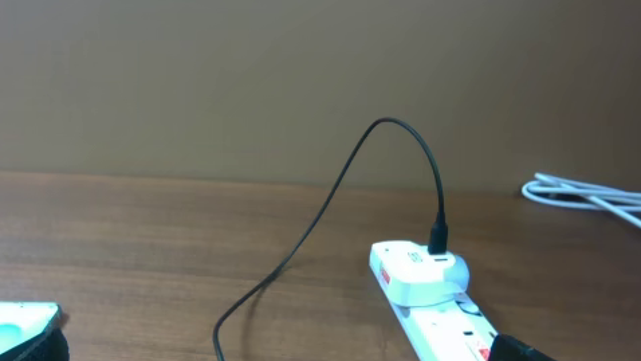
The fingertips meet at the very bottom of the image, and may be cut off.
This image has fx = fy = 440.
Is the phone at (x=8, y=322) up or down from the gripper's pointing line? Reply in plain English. To aim directly at the phone at (x=8, y=322), the end effector must shift, in its own frame, down.
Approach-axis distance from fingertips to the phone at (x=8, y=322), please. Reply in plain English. Projected onto the approach axis, the distance from the fingertips to the phone at (x=8, y=322) comes to 0.206 meters.
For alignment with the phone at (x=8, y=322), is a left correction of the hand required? yes
